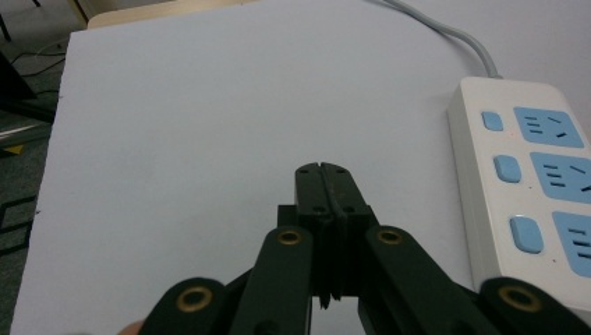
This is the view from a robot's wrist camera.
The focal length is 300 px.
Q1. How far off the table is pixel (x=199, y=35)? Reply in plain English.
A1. Its height is 0.0 inches.

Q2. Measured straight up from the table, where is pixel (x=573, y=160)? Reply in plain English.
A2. It's 1.1 inches up.

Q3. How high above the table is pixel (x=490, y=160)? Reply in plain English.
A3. It's 1.1 inches up.

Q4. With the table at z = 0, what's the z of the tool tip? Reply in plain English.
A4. I'd estimate 3.0 inches.

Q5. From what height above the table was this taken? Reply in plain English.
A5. It's 6.7 inches up.

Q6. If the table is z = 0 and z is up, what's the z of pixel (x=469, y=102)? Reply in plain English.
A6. Its height is 1.1 inches.

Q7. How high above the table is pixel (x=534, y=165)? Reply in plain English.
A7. Its height is 1.1 inches.

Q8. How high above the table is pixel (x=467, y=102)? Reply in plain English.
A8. Its height is 1.0 inches.

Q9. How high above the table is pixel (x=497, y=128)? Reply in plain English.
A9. It's 1.1 inches up.

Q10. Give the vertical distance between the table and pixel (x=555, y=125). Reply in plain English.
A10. Its height is 1.1 inches.

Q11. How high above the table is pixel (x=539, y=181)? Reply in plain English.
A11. Its height is 1.1 inches.

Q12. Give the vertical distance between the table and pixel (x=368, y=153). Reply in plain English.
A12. Its height is 0.0 inches.

